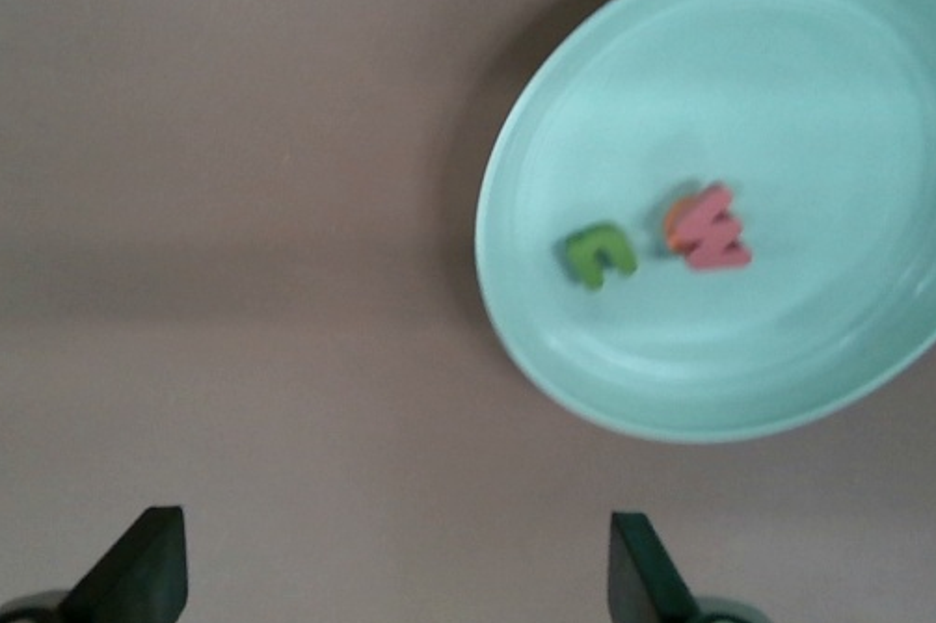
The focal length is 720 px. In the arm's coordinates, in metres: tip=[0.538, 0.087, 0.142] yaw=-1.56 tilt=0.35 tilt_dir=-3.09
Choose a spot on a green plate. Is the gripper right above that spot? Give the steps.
Green plate: pixel (895, 60)
Spot straight below the gripper: (415, 251)
Offset right in the image: about 0.171 m
Offset up in the image: about 0.077 m
Image right, in the arm's axes = (cos(yaw), sin(yaw)) = (cos(-1.56), sin(-1.56)) = (0.011, -1.000)
Image up, in the arm's axes = (-sin(yaw), cos(yaw)) = (1.000, 0.011)
Move = offset right * image right + offset up * image up = 0.171 * (0.011, -1.000) + 0.077 * (1.000, 0.011) = (0.079, -0.170) m
New position = tip + move = (0.538, 0.087) + (0.079, -0.170) = (0.617, -0.083) m
Length of the move = sqrt(0.079^2 + (-0.170)^2) = 0.187 m
Lined up (within 0.02 m)? 0.187 >= 0.02, so no
